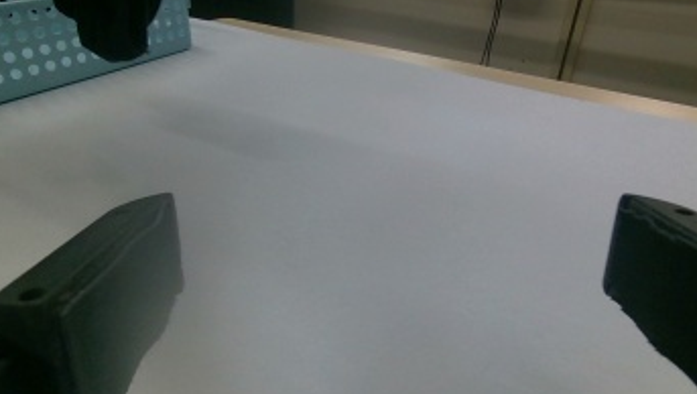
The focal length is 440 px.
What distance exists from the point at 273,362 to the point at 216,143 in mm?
203

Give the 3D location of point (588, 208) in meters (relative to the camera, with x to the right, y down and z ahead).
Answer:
(0.148, 0.007, 0.271)

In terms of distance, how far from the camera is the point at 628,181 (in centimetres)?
29.6

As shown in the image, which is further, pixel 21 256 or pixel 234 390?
pixel 21 256

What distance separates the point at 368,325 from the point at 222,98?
0.29m

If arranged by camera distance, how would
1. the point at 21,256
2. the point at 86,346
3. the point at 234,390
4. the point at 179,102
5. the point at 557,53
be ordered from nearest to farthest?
the point at 86,346
the point at 234,390
the point at 21,256
the point at 179,102
the point at 557,53

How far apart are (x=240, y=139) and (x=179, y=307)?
167 mm

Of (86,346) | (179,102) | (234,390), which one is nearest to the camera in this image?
(86,346)

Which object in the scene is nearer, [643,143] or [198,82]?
[643,143]

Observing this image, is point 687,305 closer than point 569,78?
Yes

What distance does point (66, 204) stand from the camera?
0.894ft

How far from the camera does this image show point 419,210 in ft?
0.88

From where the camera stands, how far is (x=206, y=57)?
0.51 metres

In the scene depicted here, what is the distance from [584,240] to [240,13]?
1.36 m

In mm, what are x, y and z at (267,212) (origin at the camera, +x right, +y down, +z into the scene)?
(-49, 9, 267)

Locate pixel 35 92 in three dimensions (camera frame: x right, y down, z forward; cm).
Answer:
(-29.6, -9.9, 41.1)

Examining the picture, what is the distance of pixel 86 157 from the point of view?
319 mm

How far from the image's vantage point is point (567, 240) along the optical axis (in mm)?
246

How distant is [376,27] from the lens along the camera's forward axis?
1.66 meters

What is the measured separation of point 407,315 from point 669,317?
134 millimetres

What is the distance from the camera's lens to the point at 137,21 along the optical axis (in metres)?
0.25

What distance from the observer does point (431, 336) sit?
0.637 ft

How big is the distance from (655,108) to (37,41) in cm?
60.0
